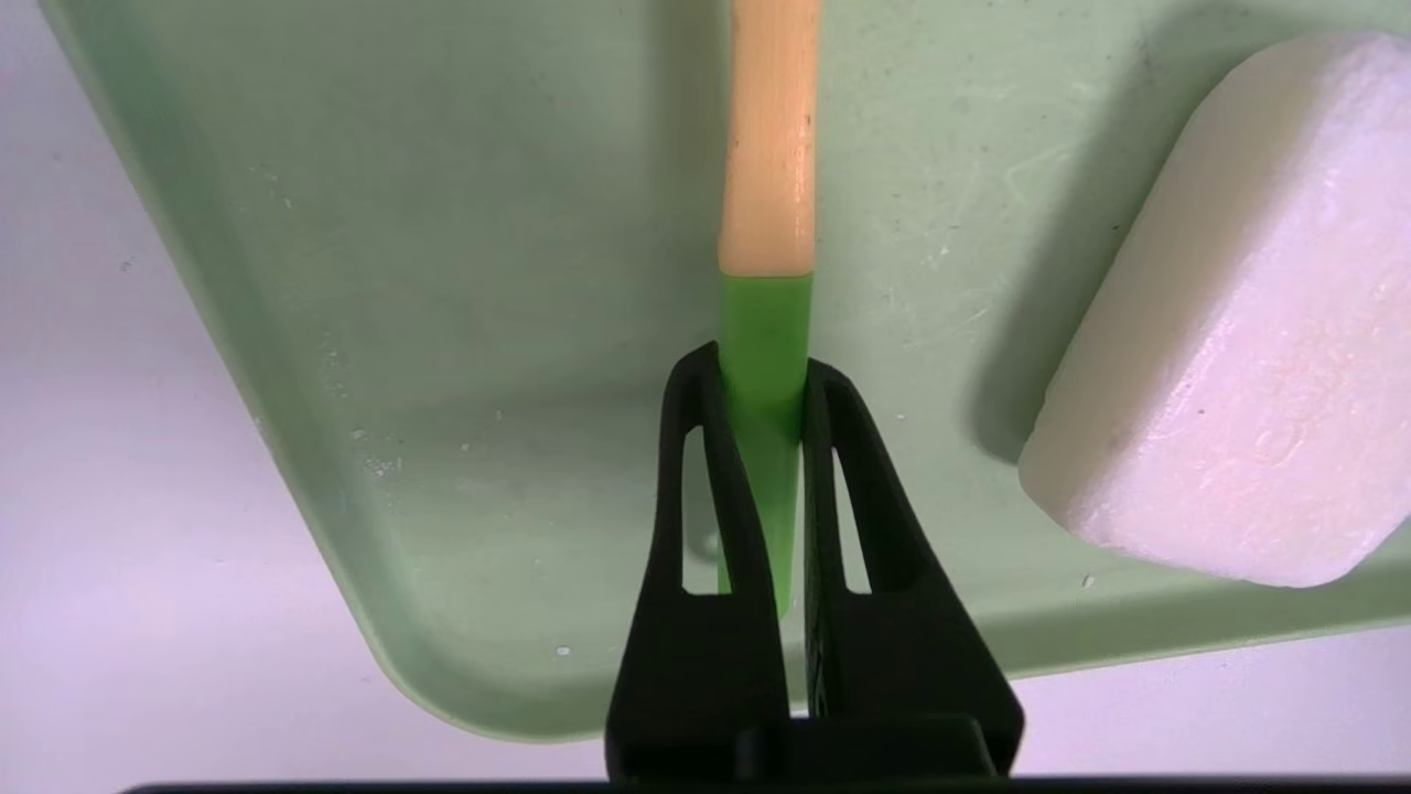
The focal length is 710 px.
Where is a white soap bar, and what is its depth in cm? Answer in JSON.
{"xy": [1217, 455], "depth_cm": 11.3}
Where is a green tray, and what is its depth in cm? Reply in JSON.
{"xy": [423, 167], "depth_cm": 11.7}
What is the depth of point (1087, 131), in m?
0.117
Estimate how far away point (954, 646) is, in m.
0.088
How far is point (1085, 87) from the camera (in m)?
0.114
